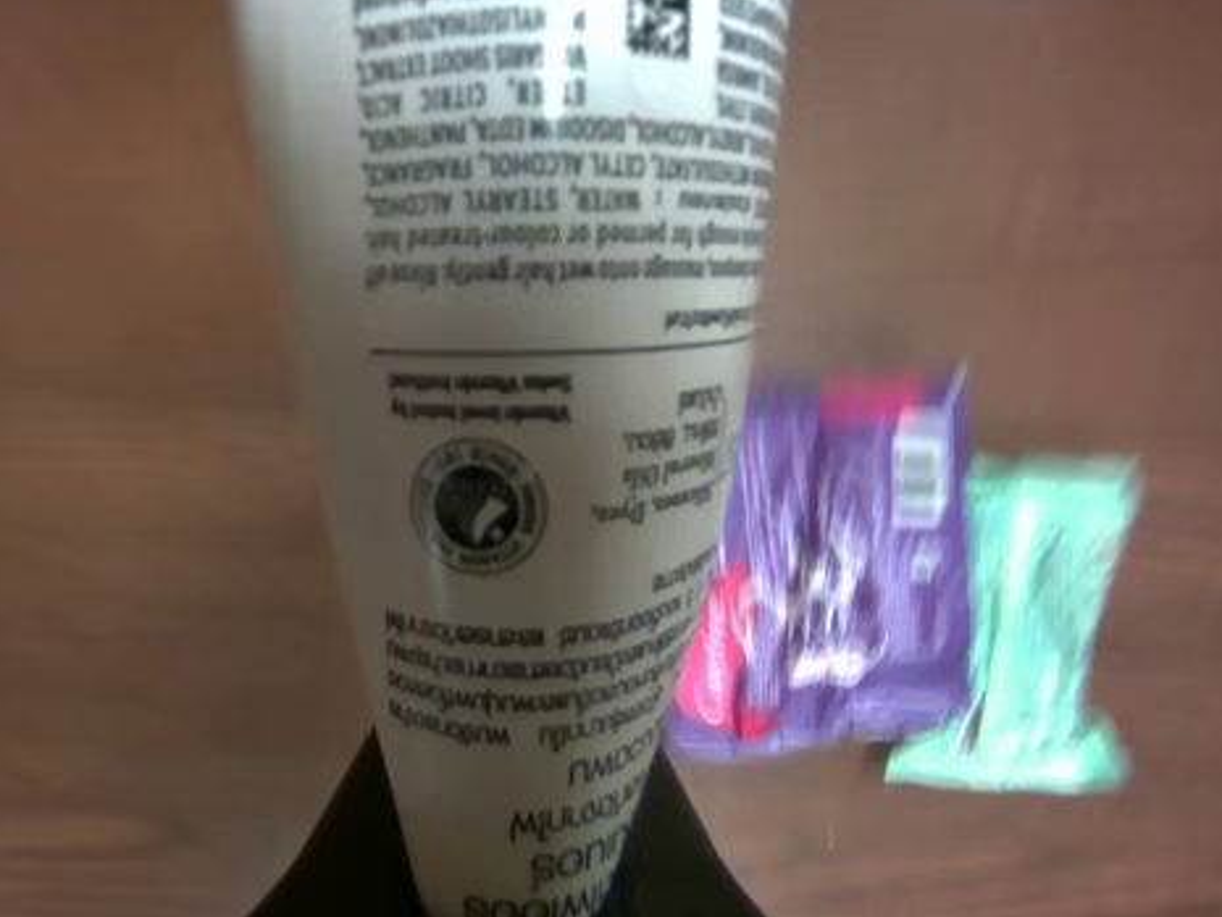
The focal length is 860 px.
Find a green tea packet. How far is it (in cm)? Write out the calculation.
Position in the image: (1052, 508)
Edge pixels: (1007, 789), (1019, 461)
Apparent span = sqrt((1019 - 1007)^2 + (789 - 461)^2) = 328 px
True span ≈ 12.4 cm
Depth = focal length * true span / apparent span = 860 * 12.4 / 328 = 32.5 cm
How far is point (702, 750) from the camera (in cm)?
28.8
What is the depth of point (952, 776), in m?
0.319
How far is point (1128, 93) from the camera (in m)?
0.355
